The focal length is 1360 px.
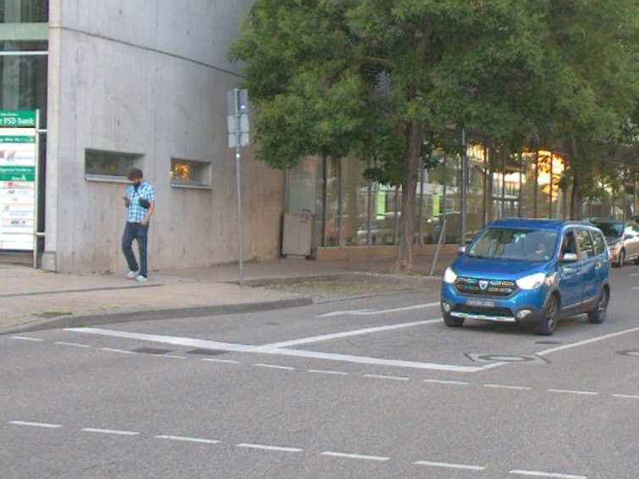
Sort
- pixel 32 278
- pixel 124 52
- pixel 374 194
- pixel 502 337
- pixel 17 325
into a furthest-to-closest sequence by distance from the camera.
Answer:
pixel 374 194 → pixel 124 52 → pixel 32 278 → pixel 502 337 → pixel 17 325

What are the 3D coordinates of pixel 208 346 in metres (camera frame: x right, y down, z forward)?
(-1.43, 1.30, 17.54)

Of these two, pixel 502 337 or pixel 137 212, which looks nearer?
pixel 502 337

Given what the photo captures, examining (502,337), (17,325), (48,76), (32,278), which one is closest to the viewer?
(17,325)

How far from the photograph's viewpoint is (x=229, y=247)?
30.8m

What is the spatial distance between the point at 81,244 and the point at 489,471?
16.4 metres

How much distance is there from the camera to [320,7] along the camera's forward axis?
28.4 m

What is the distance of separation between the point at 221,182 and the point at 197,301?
7.35m

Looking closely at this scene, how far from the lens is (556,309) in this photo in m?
20.6

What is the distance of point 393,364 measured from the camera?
16.5 metres

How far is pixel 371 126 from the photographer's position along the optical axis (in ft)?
95.6

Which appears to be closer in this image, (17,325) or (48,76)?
(17,325)

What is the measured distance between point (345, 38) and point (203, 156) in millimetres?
4506

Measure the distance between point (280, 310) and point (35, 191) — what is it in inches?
192

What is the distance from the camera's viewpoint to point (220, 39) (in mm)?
29951

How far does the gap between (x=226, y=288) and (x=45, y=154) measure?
403 centimetres

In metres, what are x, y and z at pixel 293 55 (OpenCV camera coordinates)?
(-0.52, -3.52, 27.44)

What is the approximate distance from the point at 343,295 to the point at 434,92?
4.74 meters

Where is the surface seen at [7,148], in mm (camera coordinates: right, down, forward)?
(-5592, -1557, 24657)

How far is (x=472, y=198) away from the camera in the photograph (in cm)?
4878

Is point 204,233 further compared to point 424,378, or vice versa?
point 204,233

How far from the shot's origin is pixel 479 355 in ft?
58.6

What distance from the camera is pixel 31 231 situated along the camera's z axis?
24.5 m
